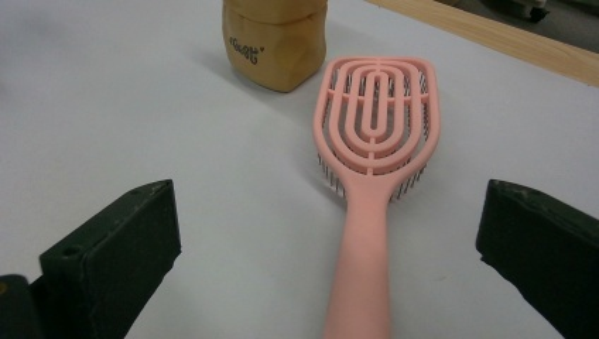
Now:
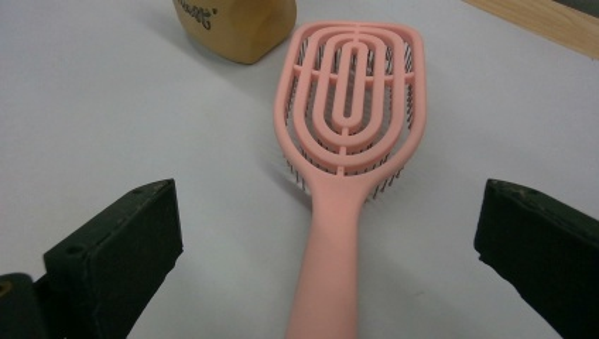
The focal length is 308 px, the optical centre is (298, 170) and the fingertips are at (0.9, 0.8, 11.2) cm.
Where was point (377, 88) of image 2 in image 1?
[398, 106]
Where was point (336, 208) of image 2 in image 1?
[367, 201]
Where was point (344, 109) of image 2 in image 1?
[370, 123]
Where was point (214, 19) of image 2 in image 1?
[260, 55]
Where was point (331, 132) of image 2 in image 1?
[361, 141]
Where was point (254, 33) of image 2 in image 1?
[293, 66]
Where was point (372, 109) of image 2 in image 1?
[394, 123]
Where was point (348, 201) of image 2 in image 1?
[377, 196]
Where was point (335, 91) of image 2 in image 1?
[363, 109]
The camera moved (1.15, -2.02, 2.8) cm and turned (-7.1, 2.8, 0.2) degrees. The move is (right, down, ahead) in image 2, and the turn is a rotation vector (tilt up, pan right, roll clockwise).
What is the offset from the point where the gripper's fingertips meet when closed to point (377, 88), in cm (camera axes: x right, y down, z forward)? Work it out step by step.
In image 1: (398, 106)
Lens distortion: small
Corrected for the turn = (398, 106) rotated by (7.1, -2.8, -0.2) degrees = (384, 66)
Shift in y = 66 - 88 = -22 px
Pixels from centre = 66 - 170 = -104 px
Depth = (focal length · move down - pixels from centre · move ahead) / shift = (308 · (-2.02) - (-104) · 2.8) / (-22) = (-622.16 - (-291.2)) / (-22) = -330.96 / (-22) = 15.0 cm
Right of the camera = (x - centre x) · depth / focal length = (377 - 298) · 15.0 / 308 = 3.8 cm
Down from the camera = (y - centre y) · depth / focal length = (88 - 170) · 15.0 / 308 = -4.0 cm
Offset = (right, down, depth) - fingertips = (3.8, -4.0, 15.0) - (0.9, 0.8, 11.2) = (2.9, -4.8, 3.8) cm
Between the fingers? no
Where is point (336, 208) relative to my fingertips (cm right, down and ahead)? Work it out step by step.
In image 1: (367, 201)
Lens distortion: small
Corrected for the turn = (367, 201) rotated by (7.1, -2.8, -0.2) degrees = (351, 162)
Shift in y = 162 - 208 = -46 px
Pixels from centre = 162 - 170 = -8 px
Depth = (focal length · move down - pixels from centre · move ahead) / shift = (308 · (-2.02) - (-8) · 2.8) / (-46) = (-622.16 - (-22.4)) / (-46) = -599.76 / (-46) = 13.0 cm
Right of the camera = (x - centre x) · depth / focal length = (336 - 298) · 13.0 / 308 = 1.6 cm
Down from the camera = (y - centre y) · depth / focal length = (208 - 170) · 13.0 / 308 = 1.6 cm
Offset = (right, down, depth) - fingertips = (1.6, 1.6, 13.0) - (0.9, 0.8, 11.2) = (0.7, 0.8, 1.8) cm
Between the fingers? maybe
